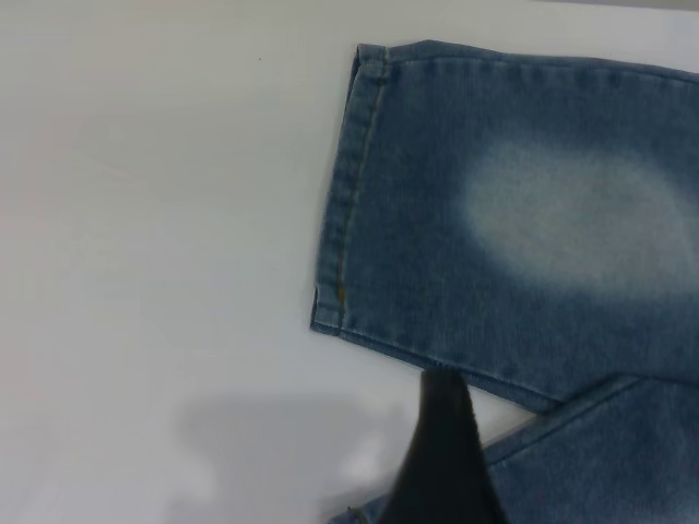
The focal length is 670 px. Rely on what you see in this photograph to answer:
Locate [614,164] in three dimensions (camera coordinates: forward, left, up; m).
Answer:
(0.434, -0.166, 0.068)

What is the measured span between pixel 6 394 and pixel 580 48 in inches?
16.43

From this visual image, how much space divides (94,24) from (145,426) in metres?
0.26

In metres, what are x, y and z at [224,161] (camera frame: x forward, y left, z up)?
(0.414, 0.082, 0.067)

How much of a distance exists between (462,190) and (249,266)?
14.0 cm

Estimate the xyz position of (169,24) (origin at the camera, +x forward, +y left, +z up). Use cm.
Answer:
(43.8, 12.1, 15.9)

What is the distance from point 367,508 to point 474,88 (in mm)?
270

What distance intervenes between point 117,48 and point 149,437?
0.24 metres

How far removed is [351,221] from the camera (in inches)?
16.07

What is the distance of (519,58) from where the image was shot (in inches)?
17.80

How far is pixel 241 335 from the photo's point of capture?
38.4 centimetres

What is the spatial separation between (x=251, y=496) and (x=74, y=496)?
91 mm

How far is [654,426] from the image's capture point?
0.38 meters

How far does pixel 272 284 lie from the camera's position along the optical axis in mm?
394

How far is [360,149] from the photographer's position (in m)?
0.42

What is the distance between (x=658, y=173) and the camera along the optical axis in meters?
0.44

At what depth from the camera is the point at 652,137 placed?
44.3 centimetres

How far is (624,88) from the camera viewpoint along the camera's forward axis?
0.45 m
